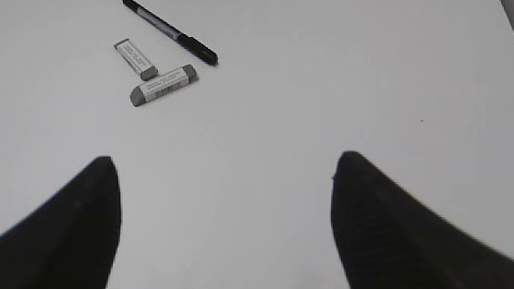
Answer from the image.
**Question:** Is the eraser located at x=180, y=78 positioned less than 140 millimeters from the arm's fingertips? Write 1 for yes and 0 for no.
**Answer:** 0

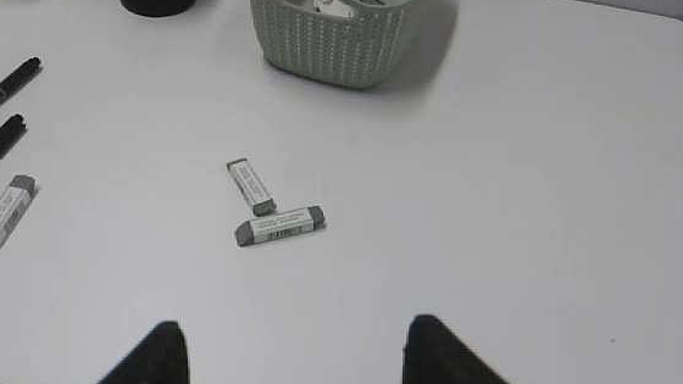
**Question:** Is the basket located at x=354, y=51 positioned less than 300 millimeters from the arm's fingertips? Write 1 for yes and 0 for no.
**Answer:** 0

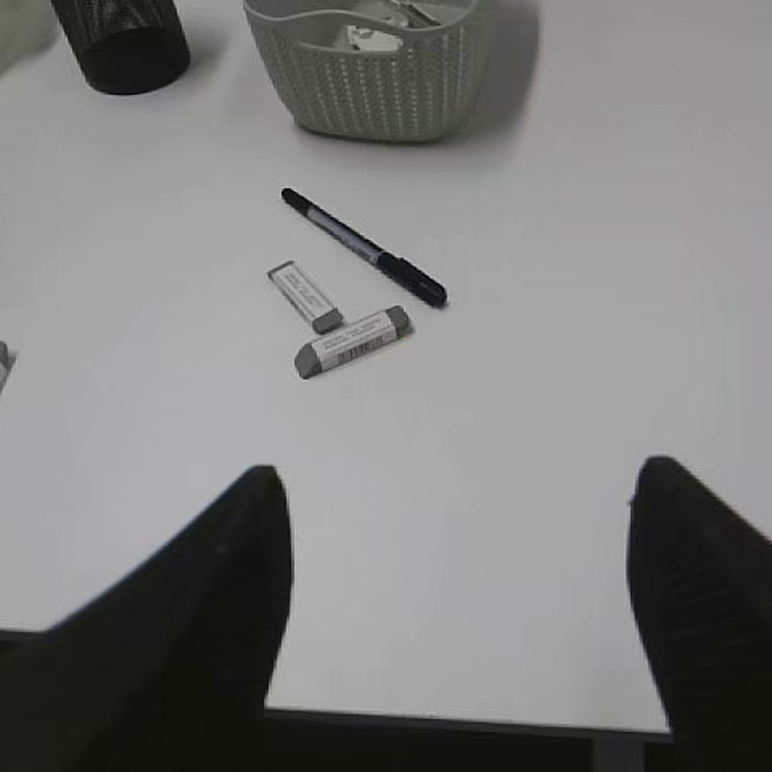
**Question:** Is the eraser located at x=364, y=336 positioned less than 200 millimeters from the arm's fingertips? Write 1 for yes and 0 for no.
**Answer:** 0

